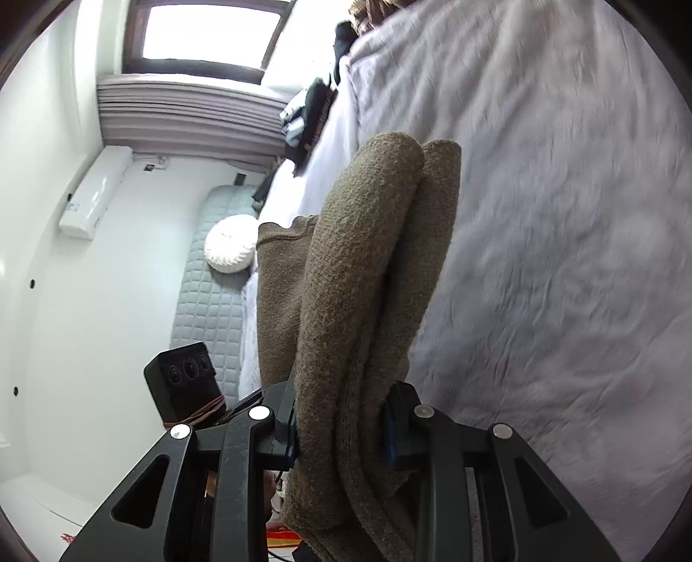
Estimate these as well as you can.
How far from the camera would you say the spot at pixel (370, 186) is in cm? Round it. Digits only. 7
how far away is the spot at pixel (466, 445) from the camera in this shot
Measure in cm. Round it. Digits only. 7
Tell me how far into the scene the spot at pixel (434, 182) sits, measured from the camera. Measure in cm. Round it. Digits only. 8
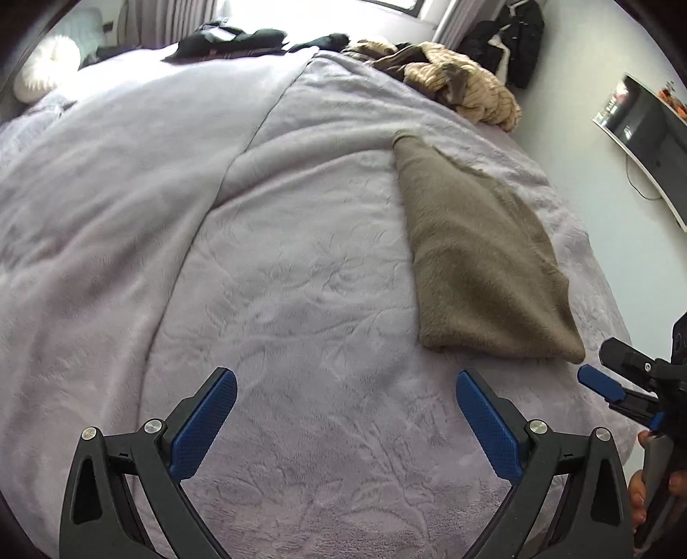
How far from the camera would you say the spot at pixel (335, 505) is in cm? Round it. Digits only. 11
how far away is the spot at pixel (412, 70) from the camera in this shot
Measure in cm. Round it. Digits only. 53
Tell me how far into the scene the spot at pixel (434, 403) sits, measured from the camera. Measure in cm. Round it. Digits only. 16
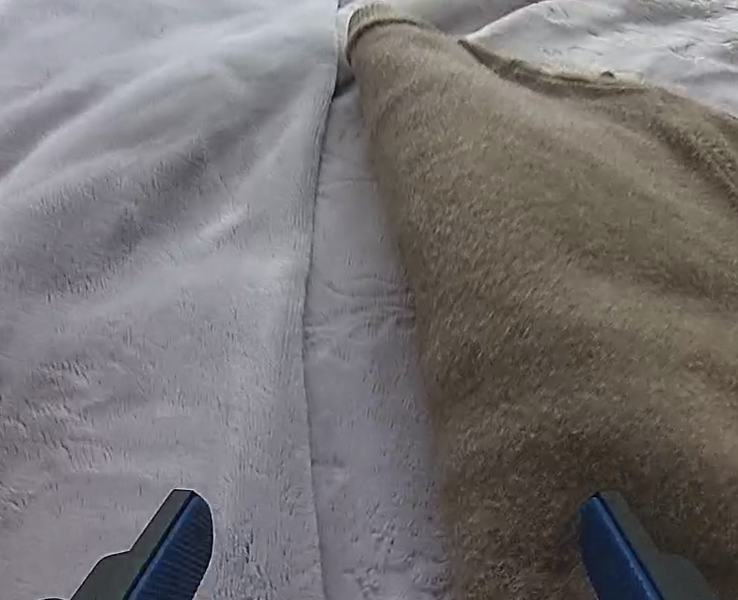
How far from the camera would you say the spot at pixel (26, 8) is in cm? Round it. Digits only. 28
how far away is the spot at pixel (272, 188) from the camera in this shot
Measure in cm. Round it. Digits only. 23
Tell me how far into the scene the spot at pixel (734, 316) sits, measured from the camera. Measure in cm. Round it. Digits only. 17
